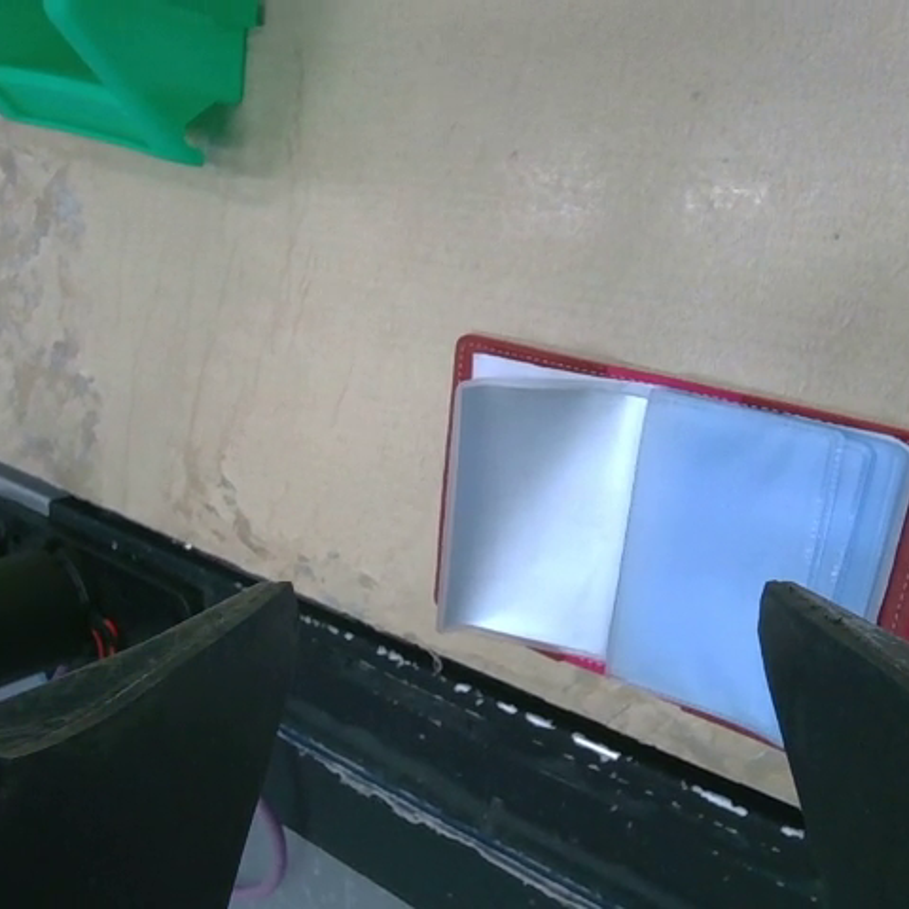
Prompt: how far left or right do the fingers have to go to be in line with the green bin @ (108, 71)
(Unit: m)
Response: left 0.136

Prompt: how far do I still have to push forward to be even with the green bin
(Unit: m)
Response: 0.192

